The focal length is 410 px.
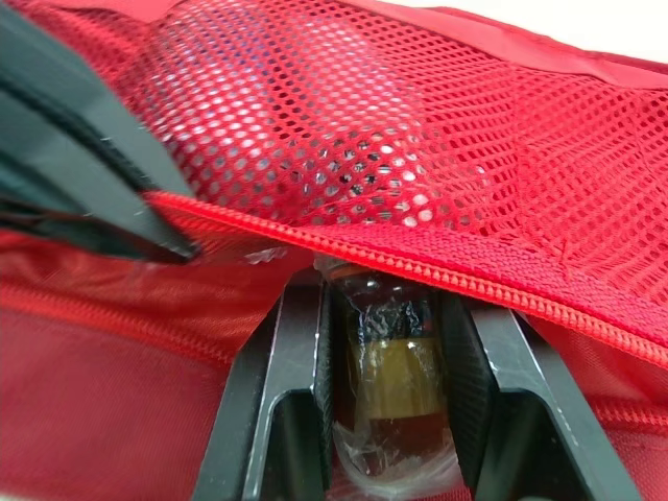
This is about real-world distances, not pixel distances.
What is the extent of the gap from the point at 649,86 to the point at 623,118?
24 mm

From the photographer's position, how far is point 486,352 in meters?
0.061

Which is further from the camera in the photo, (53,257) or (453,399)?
(53,257)

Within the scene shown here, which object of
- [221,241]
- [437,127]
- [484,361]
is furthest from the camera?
[437,127]

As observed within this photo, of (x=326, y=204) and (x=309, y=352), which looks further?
(x=326, y=204)

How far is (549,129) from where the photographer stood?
0.425 ft

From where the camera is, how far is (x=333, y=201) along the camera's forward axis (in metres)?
0.089

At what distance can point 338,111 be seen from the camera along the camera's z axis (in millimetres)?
103

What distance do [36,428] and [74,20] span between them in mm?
120

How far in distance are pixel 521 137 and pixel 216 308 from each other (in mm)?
101

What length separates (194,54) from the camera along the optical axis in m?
0.119

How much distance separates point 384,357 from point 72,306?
0.263 ft

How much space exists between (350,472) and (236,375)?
3.3 cm

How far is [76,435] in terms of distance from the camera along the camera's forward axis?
8.6cm

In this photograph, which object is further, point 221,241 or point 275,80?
point 275,80

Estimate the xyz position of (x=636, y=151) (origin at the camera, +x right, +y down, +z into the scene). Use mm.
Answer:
(94, -29, 126)

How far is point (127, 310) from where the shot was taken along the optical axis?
0.329ft

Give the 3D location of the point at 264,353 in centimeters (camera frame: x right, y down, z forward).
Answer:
(-1.1, 1.7, 6.4)

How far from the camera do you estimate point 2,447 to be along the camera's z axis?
8.3 centimetres

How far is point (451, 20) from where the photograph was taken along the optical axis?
153mm

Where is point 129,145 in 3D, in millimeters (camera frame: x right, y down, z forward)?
(-35, -17, 70)

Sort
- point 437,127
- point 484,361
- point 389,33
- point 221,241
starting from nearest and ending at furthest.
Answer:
1. point 484,361
2. point 221,241
3. point 437,127
4. point 389,33
